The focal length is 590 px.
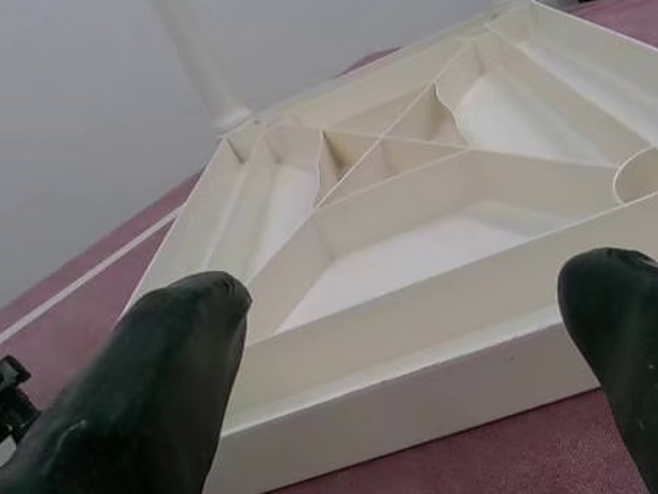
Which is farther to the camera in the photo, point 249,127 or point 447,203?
point 249,127

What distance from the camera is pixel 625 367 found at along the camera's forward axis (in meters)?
0.083

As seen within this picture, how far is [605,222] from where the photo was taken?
163mm

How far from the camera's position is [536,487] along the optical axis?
0.143 m

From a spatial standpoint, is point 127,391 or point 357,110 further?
point 357,110

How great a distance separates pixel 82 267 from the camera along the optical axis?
0.533 meters

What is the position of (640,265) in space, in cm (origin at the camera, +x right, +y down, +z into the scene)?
(4.7, 0.3, 8.6)

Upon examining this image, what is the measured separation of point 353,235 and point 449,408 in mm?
127

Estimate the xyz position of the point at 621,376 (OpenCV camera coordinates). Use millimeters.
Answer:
(43, 19, 84)

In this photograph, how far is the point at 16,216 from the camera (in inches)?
33.66

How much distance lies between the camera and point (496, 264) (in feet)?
0.573

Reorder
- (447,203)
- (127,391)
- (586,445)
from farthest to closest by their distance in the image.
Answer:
(447,203) > (586,445) > (127,391)

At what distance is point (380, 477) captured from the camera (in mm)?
168

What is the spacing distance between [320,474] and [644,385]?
4.81 inches

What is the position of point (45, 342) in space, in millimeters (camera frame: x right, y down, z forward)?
(-202, 68, 426)

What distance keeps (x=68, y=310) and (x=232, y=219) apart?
184 mm

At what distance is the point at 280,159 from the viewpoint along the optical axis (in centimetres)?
45.2

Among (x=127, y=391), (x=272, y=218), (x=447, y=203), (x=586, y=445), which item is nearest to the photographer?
(x=127, y=391)

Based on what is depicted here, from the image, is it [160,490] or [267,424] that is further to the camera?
[267,424]

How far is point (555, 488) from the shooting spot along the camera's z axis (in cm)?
14.0

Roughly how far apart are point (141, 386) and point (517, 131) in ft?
0.890

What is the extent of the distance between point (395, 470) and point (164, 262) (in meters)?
0.170

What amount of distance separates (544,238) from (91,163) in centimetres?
82.5
